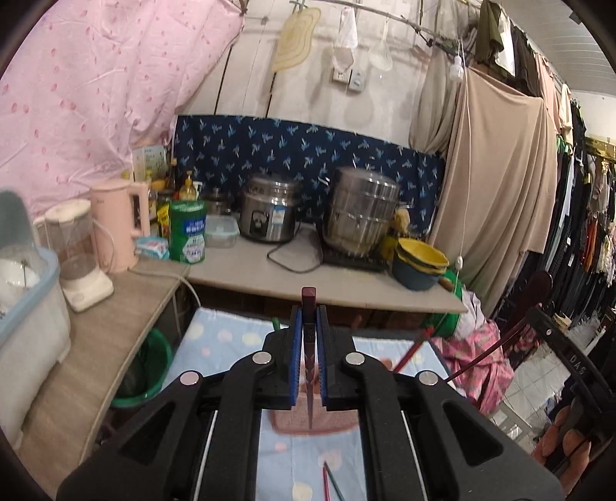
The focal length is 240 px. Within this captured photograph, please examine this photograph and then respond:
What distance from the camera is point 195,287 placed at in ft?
2.272

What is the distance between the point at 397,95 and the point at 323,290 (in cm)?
115.2

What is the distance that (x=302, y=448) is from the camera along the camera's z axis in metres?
0.299

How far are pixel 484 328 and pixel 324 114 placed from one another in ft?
4.469

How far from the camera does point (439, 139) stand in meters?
1.045

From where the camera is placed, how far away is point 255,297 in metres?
0.768

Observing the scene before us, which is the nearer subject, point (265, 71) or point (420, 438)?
point (420, 438)

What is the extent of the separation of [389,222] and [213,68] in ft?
3.976

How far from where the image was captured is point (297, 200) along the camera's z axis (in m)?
0.959

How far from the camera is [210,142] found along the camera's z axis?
1029mm

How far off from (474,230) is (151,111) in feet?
5.670

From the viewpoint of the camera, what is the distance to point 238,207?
113.8cm

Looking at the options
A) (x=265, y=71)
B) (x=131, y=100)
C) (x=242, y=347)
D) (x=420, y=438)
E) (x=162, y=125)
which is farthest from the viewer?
(x=265, y=71)

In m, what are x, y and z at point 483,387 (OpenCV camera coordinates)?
(0.767, 0.599, 0.692)

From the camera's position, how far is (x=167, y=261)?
637 mm

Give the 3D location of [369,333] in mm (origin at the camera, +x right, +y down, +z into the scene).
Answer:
(175, 237, 634)

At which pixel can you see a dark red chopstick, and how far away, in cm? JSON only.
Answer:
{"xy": [309, 328], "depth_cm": 11.7}

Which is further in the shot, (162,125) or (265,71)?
(265,71)
